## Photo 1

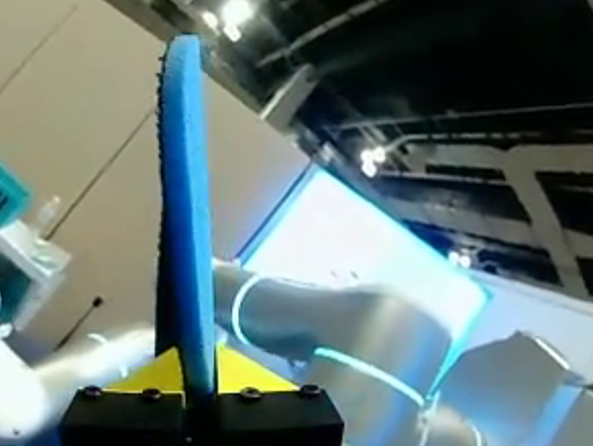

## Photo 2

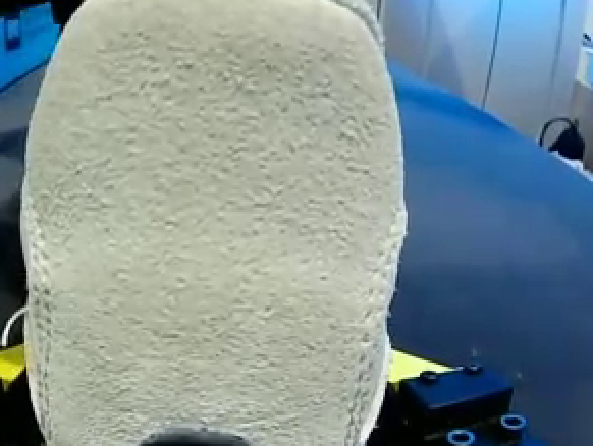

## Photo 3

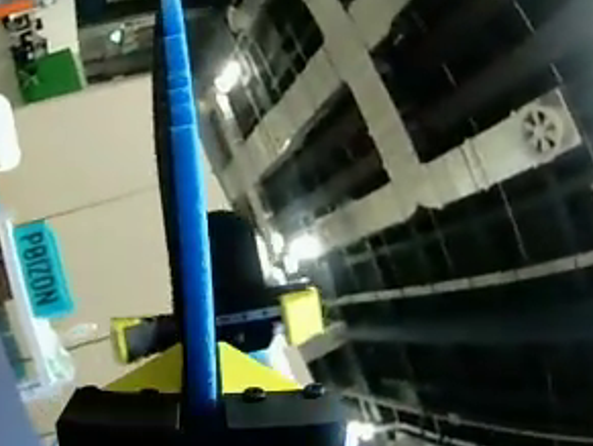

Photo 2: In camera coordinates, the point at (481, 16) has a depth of 7 ft.
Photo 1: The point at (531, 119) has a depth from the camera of 18 ft.
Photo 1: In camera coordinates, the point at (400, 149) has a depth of 26 ft.
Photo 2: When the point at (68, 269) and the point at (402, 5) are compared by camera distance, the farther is the point at (402, 5).
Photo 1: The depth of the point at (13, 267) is 5 ft.
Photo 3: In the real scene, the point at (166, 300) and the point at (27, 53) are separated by 27 ft, point to point.
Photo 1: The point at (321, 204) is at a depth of 7 ft.
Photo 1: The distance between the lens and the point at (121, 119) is 7 ft.
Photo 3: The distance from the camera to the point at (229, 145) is 31 ft.
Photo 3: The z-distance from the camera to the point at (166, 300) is 7 ft.
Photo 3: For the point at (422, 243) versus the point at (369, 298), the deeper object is the point at (369, 298).
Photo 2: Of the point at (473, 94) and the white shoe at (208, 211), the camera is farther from the point at (473, 94).
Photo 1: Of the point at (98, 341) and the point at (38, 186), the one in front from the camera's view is the point at (98, 341).
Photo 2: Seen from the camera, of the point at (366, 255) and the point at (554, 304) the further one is the point at (554, 304).
